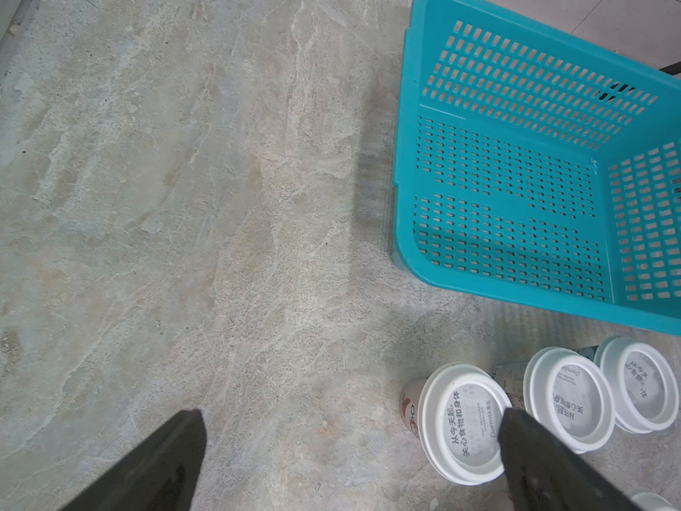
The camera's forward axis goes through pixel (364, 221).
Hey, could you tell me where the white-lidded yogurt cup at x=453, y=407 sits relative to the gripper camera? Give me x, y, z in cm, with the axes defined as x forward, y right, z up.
(22.2, 6.9, -11.0)

